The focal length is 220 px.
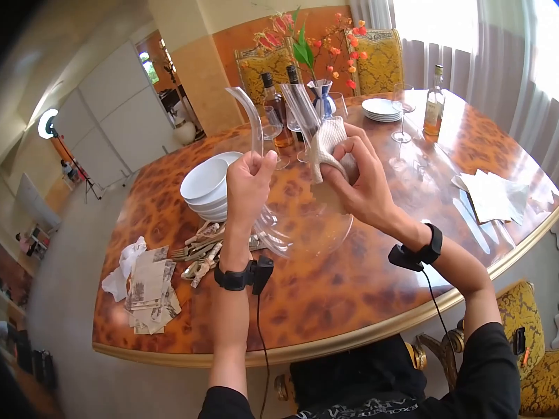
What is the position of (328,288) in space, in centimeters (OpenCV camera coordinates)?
(10.3, 17.2, 43.8)

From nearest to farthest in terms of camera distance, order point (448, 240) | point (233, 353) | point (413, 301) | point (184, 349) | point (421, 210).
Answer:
point (448, 240), point (233, 353), point (413, 301), point (184, 349), point (421, 210)

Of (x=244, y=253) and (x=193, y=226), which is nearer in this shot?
(x=244, y=253)

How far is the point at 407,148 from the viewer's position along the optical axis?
2.107 ft

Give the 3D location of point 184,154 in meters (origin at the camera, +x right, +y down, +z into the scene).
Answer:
(-0.519, -0.298, 1.058)

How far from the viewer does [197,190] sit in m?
0.606

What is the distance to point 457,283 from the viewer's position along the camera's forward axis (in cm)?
25.7

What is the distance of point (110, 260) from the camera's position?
69.9 cm

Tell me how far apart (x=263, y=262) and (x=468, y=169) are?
720 mm

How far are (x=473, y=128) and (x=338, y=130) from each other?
3.031 ft

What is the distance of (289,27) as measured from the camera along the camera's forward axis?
0.495m

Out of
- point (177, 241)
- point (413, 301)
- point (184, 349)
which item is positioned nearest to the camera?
point (413, 301)

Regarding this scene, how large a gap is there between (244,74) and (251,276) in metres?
1.608

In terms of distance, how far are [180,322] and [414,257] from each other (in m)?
0.554

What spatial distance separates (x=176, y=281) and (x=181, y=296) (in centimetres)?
5.6

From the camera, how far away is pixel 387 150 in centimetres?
66.2

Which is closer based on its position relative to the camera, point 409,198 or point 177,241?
point 409,198

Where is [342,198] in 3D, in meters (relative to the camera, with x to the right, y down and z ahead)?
(0.081, -0.014, 0.269)

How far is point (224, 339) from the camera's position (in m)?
0.312

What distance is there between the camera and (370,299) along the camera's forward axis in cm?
39.1

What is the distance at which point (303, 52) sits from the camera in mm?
557

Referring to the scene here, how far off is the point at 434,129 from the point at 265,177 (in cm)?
74.5
